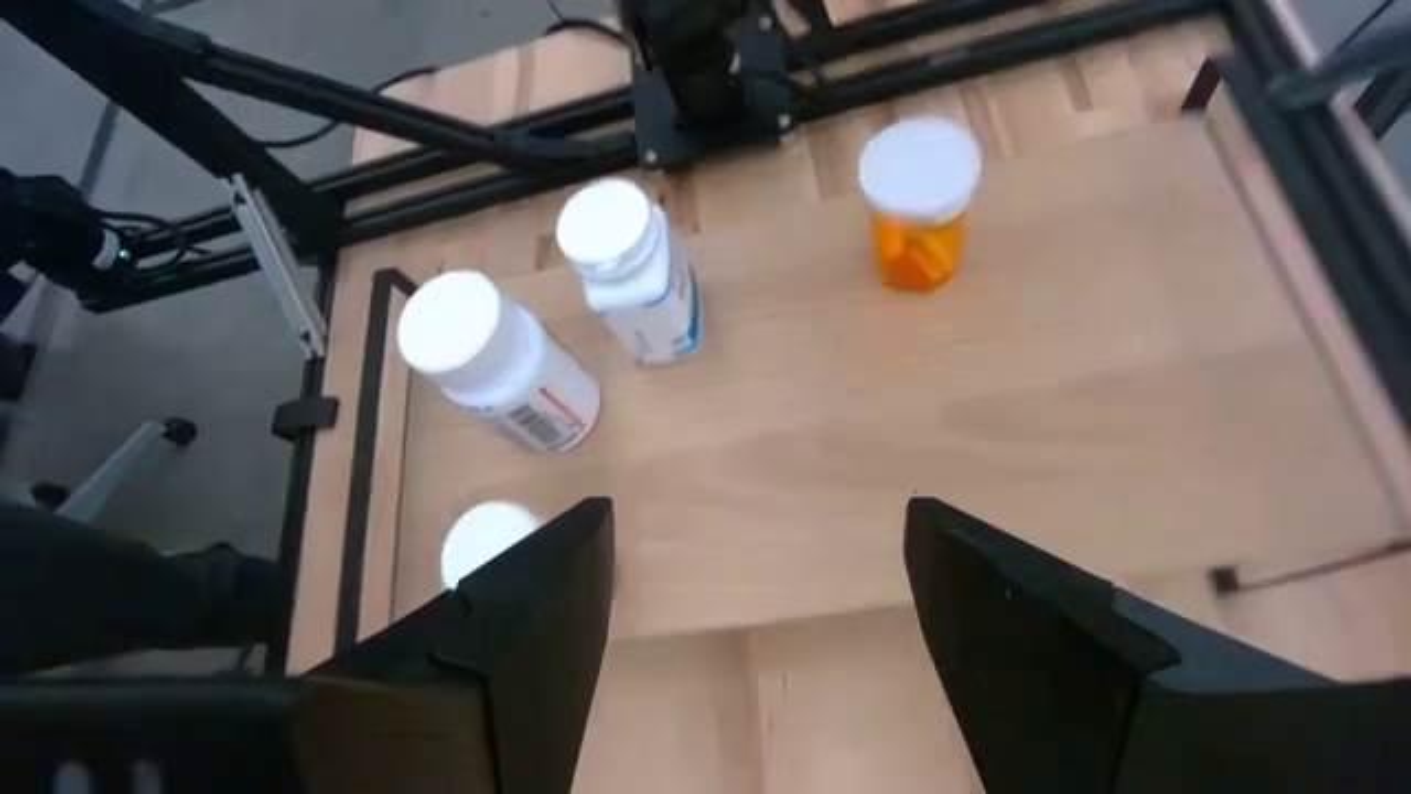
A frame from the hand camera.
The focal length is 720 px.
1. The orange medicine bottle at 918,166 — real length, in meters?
0.073
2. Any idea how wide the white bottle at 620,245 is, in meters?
0.043
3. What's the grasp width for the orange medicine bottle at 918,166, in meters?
0.036
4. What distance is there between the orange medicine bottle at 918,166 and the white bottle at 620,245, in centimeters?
11.8
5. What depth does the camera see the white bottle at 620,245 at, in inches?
10.8
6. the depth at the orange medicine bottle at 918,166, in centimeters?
27.2
